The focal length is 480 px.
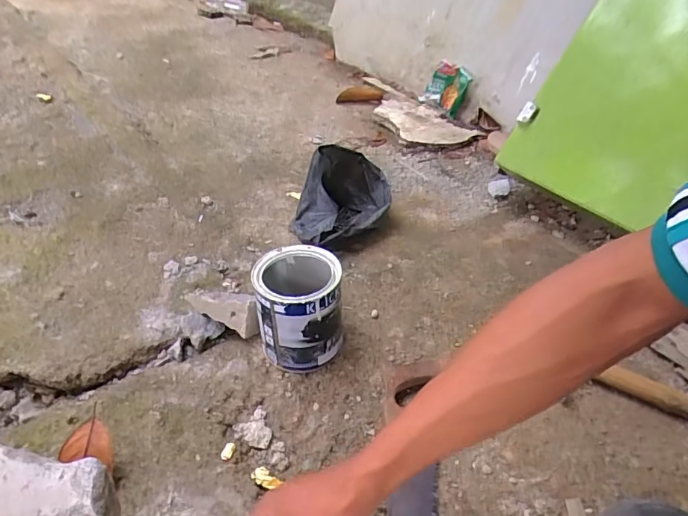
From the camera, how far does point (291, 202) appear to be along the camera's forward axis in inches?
37.01

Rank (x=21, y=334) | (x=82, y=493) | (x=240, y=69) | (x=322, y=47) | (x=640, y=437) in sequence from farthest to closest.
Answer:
1. (x=322, y=47)
2. (x=240, y=69)
3. (x=21, y=334)
4. (x=640, y=437)
5. (x=82, y=493)

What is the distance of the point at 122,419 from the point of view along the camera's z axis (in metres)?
0.574

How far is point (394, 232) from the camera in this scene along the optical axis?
0.877 m

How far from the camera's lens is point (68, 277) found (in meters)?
0.765

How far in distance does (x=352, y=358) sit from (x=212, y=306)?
209 millimetres

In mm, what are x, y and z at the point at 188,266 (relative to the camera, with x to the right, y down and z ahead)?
(-253, 14, 784)

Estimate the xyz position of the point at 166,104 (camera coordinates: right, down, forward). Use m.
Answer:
(-0.452, -0.391, 1.231)

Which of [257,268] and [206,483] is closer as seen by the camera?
[206,483]

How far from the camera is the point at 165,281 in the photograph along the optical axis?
30.11 inches

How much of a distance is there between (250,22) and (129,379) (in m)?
1.510

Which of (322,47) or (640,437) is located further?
(322,47)

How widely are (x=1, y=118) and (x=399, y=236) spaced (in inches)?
39.61

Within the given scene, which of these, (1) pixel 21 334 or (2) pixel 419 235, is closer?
(1) pixel 21 334

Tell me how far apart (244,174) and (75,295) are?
420 mm

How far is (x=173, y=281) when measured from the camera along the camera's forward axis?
76.4 cm

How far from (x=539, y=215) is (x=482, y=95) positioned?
44.5 cm

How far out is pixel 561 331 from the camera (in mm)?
324

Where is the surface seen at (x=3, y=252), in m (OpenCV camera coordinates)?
(-0.560, -0.009, 0.794)

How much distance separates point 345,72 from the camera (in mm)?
1479

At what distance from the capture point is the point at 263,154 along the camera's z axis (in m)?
1.084

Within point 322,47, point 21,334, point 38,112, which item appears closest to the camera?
point 21,334

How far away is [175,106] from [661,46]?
106.7cm
